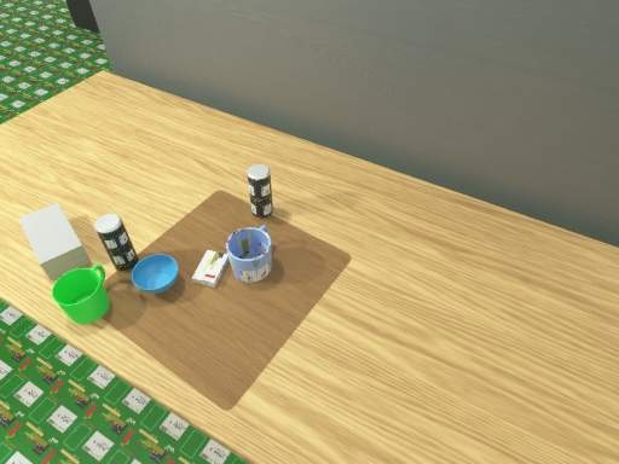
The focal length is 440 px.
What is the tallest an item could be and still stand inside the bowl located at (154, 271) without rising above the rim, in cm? 4
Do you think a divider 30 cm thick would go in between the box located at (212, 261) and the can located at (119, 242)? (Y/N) N
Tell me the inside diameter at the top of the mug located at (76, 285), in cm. 9
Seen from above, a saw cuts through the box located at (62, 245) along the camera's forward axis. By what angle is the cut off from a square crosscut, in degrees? 52
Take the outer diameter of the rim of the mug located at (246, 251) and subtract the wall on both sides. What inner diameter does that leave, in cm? 9
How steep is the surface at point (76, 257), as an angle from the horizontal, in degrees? 90
